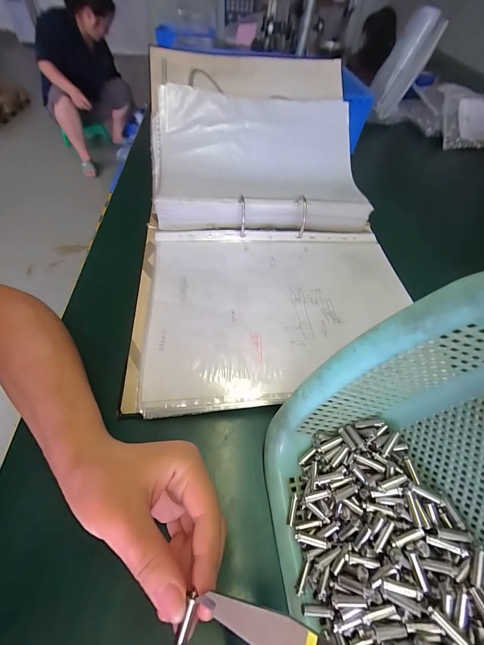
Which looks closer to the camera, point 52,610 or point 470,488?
point 470,488

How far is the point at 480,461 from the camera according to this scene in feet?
0.558

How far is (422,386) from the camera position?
0.187 metres

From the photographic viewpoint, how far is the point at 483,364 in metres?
0.163

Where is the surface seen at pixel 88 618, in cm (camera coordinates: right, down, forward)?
(-14.1, 27.3, 25.9)

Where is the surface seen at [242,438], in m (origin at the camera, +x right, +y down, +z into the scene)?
(0.001, 0.105, 0.256)

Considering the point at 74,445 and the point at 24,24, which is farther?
the point at 24,24

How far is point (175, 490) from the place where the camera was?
0.558ft

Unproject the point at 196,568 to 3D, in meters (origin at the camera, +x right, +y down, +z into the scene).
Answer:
(-0.023, 0.127, 0.146)

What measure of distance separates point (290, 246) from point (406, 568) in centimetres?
32.5

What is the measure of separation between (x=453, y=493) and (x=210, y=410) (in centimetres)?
18.2

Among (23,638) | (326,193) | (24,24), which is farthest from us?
(24,24)

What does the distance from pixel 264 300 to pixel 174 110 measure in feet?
1.069

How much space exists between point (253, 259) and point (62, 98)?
1.382 meters

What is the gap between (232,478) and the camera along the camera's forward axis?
233 millimetres

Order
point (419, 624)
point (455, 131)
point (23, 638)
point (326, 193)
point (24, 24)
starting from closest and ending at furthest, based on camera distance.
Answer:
point (419, 624) < point (23, 638) < point (326, 193) < point (455, 131) < point (24, 24)

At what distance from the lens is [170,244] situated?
35.8 cm

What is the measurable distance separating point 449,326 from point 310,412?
110 mm

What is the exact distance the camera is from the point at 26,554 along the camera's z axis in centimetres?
27.3

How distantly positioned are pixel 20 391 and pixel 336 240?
38.5cm

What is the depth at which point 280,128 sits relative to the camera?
0.417 metres

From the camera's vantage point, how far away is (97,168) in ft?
4.821

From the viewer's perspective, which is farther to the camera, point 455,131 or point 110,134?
point 110,134
